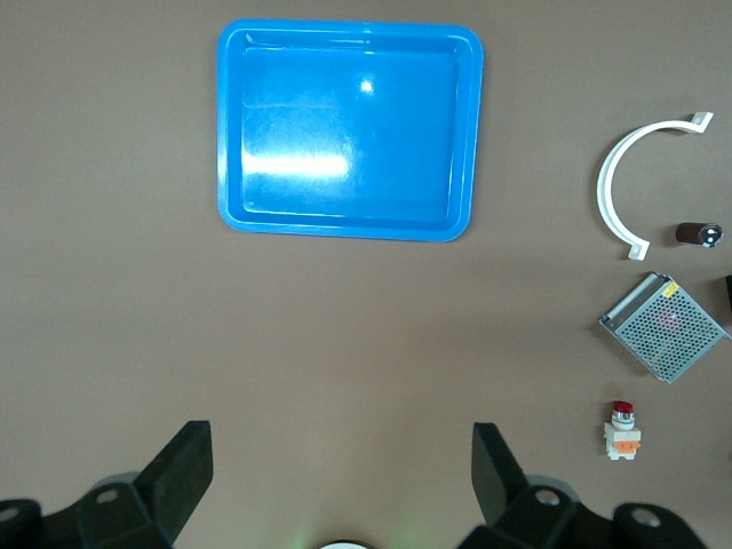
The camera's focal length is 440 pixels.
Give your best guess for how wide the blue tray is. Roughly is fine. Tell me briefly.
roughly 13 inches
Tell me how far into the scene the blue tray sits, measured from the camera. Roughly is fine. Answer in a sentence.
I'd say 23 inches.
